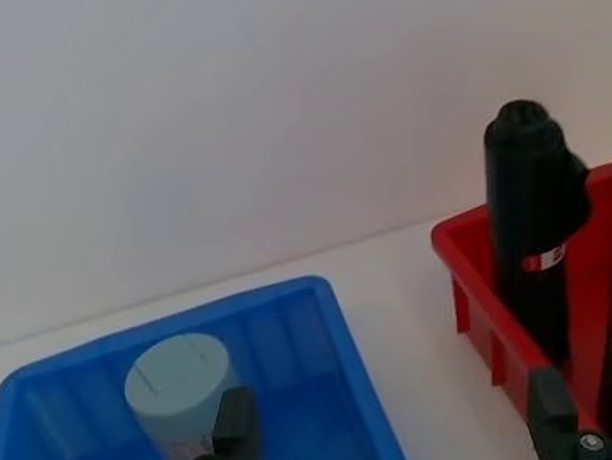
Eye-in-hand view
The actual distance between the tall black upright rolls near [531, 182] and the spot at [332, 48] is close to 18.3 centimetres.
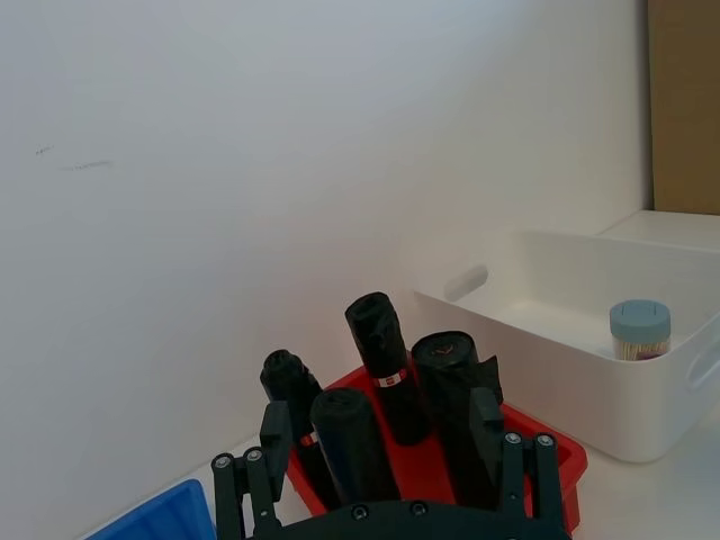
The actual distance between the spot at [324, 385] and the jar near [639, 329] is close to 36.5 centimetres.
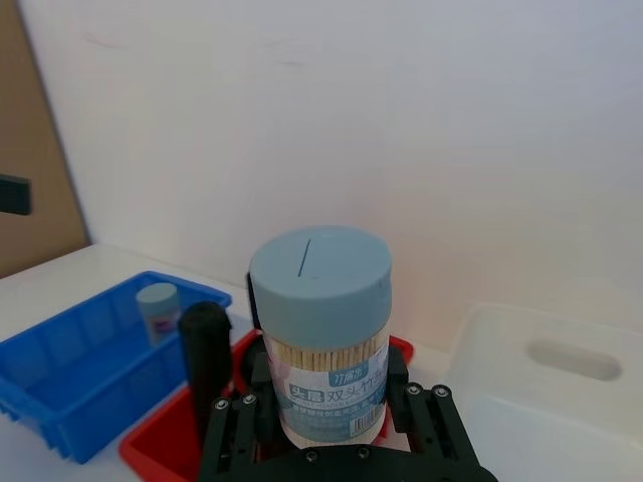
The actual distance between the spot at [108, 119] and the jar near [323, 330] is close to 73.8 centimetres.
